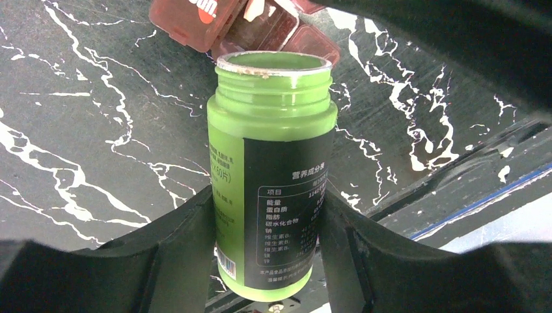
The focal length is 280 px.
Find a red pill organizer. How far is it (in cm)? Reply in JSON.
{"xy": [206, 24], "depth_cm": 12.0}
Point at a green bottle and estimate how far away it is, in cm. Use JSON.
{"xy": [271, 107], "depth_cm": 8.7}
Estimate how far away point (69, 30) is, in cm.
13.1
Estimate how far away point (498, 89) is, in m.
0.207
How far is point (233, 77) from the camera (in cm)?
8.7
